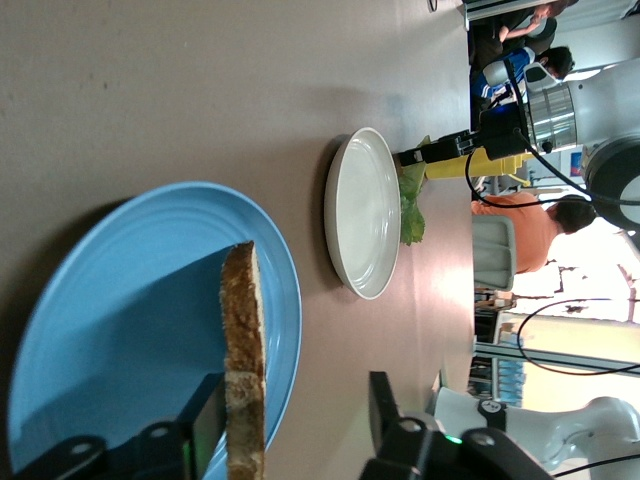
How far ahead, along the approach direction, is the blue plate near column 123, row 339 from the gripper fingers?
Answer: That'd be 3.4 centimeters.
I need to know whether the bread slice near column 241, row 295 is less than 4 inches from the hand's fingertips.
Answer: Yes
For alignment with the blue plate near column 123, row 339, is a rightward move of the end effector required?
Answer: No
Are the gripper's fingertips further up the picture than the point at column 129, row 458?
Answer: Yes.
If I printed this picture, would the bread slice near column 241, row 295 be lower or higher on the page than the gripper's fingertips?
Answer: The bread slice near column 241, row 295 is higher in the picture.
